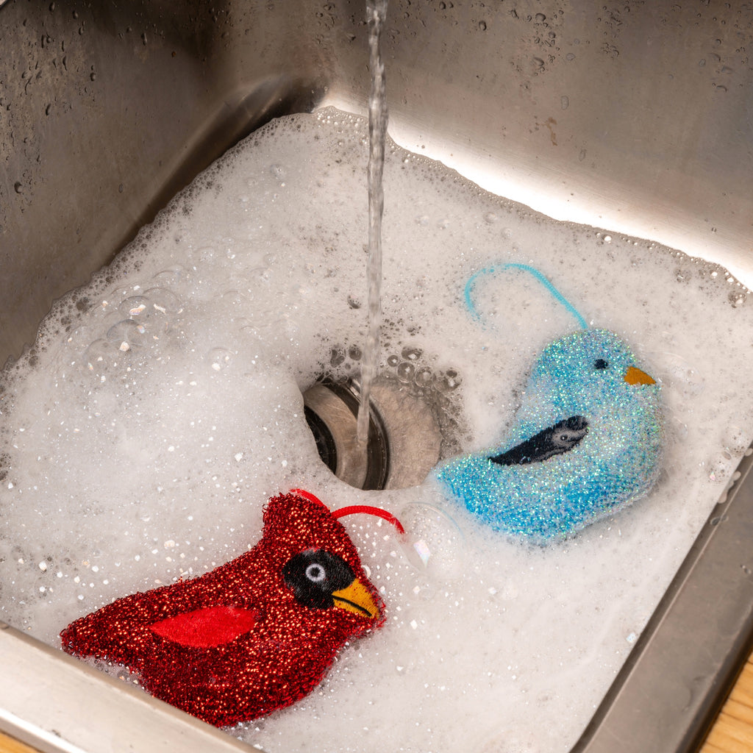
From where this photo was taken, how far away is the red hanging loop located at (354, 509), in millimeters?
522 mm
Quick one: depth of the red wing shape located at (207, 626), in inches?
18.9 in
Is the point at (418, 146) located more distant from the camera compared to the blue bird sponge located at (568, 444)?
yes
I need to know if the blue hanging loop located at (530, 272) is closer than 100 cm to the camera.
yes
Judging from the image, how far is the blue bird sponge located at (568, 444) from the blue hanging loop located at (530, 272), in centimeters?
9.7 cm
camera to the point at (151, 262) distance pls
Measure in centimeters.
58.7 cm
